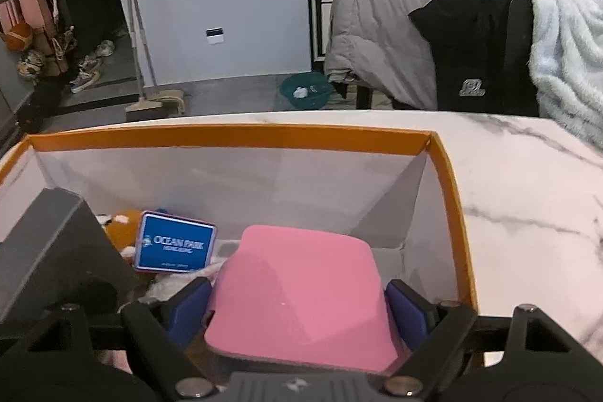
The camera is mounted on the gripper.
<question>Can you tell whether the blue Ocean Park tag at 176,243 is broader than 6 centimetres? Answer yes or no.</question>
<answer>No</answer>
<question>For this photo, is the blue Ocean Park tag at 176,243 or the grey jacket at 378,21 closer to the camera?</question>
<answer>The blue Ocean Park tag</answer>
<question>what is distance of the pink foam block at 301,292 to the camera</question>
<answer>12.9 centimetres</answer>
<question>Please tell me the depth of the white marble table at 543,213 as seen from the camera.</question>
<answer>28.7 centimetres</answer>
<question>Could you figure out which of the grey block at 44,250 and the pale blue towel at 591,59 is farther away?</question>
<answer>The pale blue towel</answer>
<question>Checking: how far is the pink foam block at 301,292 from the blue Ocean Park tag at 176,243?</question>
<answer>12.5 centimetres</answer>
